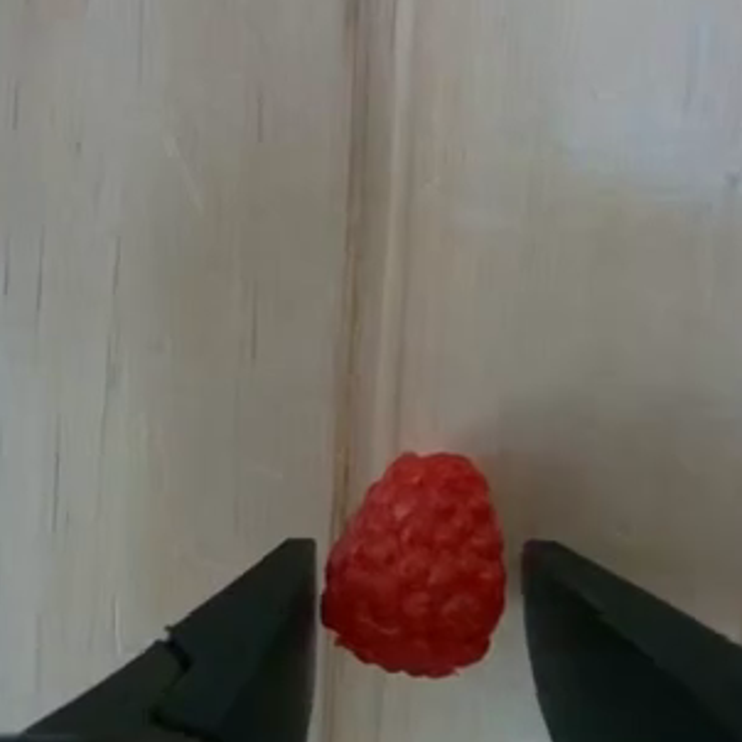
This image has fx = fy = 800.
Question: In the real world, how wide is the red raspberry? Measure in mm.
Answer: 22 millimeters

